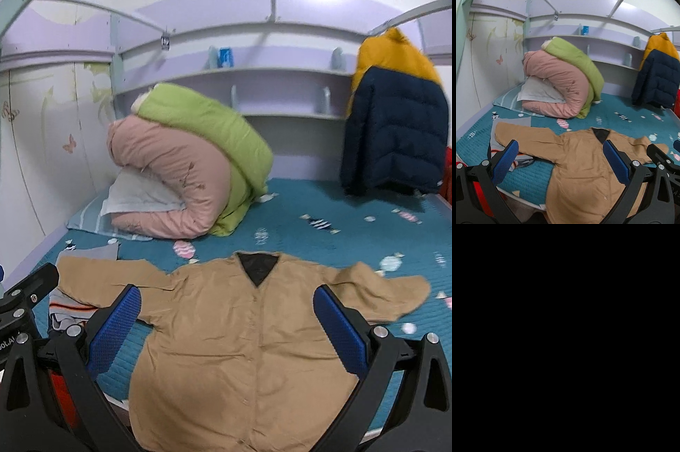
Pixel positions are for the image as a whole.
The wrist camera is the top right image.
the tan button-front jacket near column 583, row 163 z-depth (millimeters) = 446
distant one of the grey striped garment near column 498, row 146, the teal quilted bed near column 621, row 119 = teal quilted bed
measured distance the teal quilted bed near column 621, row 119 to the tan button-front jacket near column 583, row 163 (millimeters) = 553
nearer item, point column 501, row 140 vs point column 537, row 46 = point column 501, row 140
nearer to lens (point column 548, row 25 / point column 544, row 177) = point column 544, row 177
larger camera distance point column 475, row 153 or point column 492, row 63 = point column 492, row 63
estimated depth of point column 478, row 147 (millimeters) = 418
